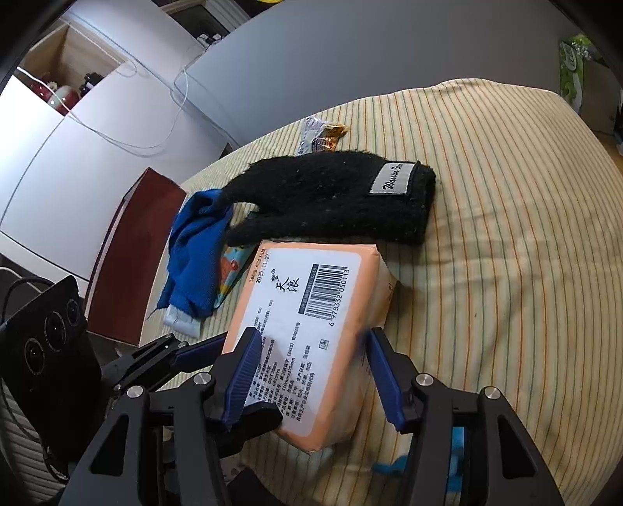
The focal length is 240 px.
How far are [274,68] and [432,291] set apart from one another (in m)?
0.670

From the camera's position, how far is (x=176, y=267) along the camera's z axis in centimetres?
24.7

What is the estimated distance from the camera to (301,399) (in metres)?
0.102

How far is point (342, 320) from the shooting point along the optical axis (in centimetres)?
10.6

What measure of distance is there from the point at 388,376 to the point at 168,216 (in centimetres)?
44.3

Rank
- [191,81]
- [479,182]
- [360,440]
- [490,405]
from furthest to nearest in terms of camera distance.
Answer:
[191,81], [479,182], [360,440], [490,405]

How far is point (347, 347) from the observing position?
0.103 metres

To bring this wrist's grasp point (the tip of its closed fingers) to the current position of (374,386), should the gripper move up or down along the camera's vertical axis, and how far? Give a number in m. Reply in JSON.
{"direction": "down", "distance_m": 0.033}

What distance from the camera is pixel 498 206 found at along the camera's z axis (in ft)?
0.408

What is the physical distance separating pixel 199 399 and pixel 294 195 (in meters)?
0.125

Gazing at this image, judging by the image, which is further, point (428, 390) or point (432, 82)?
point (432, 82)

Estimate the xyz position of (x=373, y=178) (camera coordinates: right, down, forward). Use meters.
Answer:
(0.036, -0.053, 0.130)

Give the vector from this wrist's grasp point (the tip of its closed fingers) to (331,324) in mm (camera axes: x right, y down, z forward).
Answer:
(8, -11, -21)

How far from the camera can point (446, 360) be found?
113mm

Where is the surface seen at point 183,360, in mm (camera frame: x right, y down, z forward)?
(-88, 62, 139)

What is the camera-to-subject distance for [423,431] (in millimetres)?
52

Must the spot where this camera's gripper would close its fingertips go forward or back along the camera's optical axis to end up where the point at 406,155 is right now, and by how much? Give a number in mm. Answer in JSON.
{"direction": "forward", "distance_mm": 51}

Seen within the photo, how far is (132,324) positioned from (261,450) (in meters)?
0.308

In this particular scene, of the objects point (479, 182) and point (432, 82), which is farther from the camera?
point (432, 82)

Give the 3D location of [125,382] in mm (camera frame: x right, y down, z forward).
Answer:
(-127, 78, 113)

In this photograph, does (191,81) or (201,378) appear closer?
(201,378)

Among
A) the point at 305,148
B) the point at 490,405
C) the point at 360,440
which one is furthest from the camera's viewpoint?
the point at 305,148

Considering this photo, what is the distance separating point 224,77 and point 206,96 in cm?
10.1

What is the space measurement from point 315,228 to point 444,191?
0.343ft

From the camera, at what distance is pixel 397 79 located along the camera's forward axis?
449 millimetres

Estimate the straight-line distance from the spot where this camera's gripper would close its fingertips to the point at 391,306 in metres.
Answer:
0.052

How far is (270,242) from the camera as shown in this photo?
146 mm
